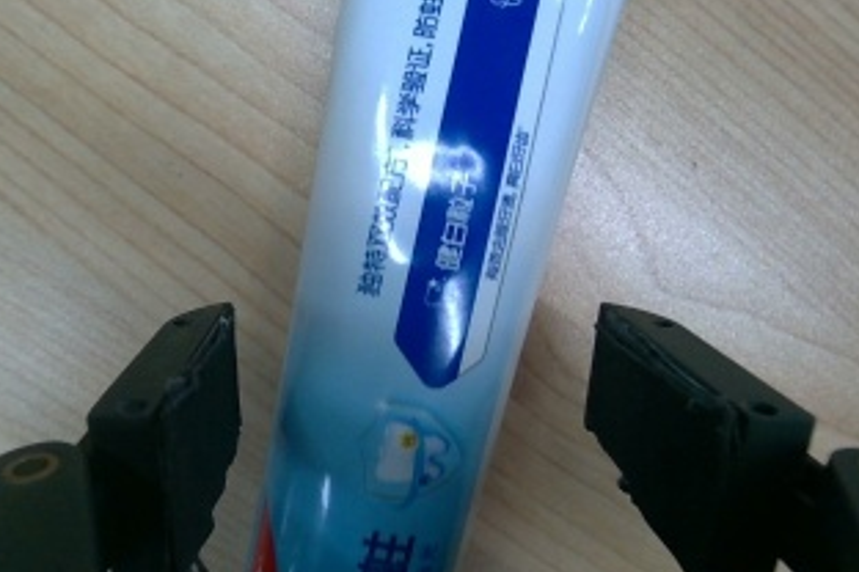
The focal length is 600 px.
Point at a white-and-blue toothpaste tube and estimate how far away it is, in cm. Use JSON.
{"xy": [472, 59], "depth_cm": 8.6}
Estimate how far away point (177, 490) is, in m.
0.069
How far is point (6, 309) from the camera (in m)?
0.128
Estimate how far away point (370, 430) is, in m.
0.092
